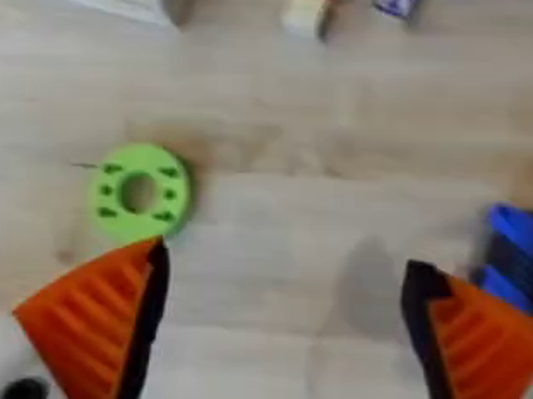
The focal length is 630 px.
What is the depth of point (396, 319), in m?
0.52
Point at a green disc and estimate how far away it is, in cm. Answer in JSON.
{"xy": [141, 161], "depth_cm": 54.0}
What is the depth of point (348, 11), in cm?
54.4
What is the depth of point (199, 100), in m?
0.56
